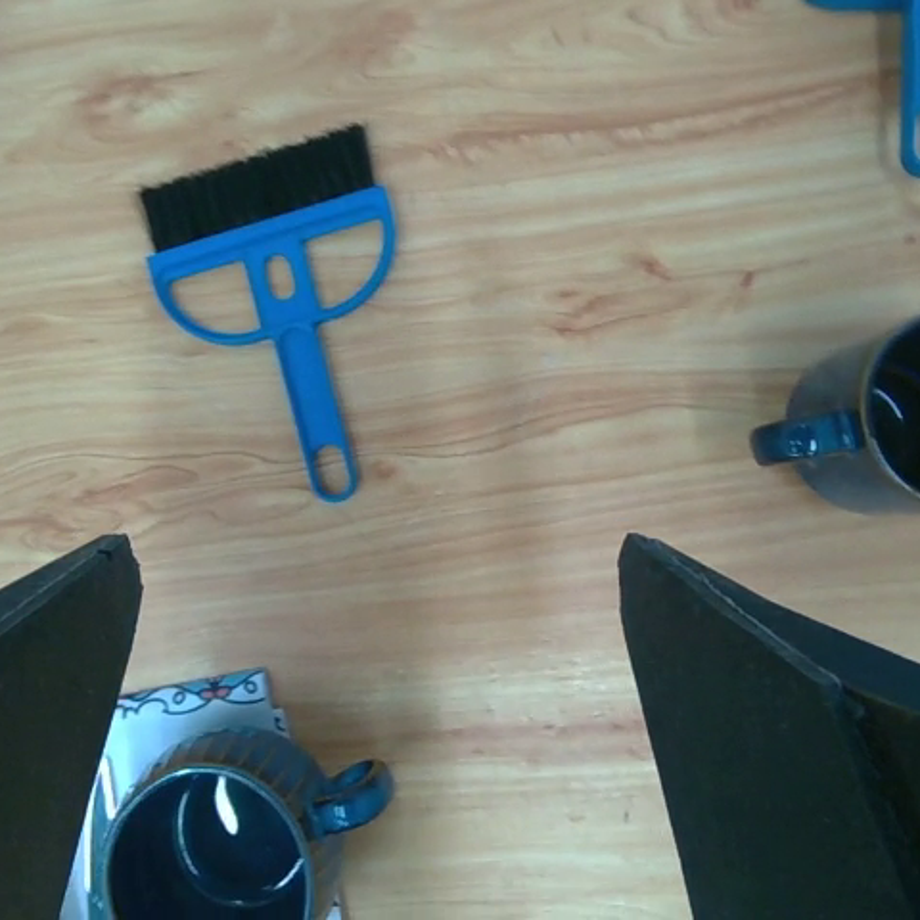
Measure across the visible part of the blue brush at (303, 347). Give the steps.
Physical span ≈ 15.3 cm
Edges: (245, 160), (349, 495)
Span in pixels = √((349 - 245)² + (495 - 160)²) = 351 px
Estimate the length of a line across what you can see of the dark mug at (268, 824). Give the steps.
Physical span ≈ 8.5 cm
Edges: (112, 824), (361, 824)
Span in pixels = 361 - 112 = 249 px
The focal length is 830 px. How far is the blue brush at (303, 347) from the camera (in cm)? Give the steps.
Distance from the camera = focal length × physical span / span in pixels = 830 × 15.3 / 351 = 36.2 cm
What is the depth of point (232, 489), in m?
0.351
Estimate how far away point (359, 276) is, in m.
0.354
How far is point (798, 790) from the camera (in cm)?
8.5
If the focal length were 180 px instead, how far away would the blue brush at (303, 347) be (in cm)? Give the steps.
Distance from the camera = focal length × physical span / span in pixels = 180 × 15.3 / 351 = 7.8 cm
